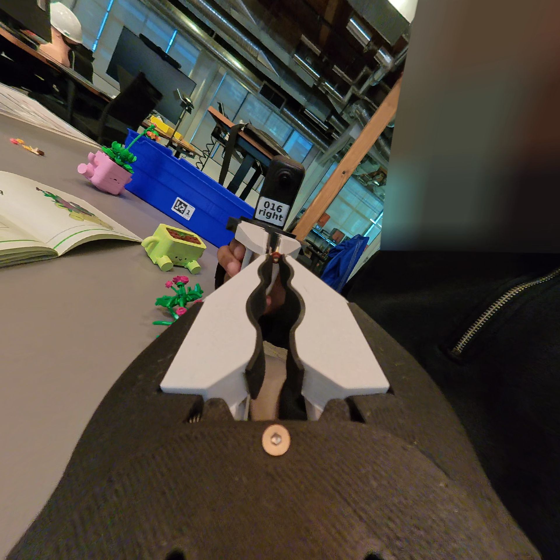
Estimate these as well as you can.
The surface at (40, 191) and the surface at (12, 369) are 20.4cm apart.
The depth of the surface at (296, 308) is 10.2cm.
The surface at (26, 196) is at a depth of 22.0cm.
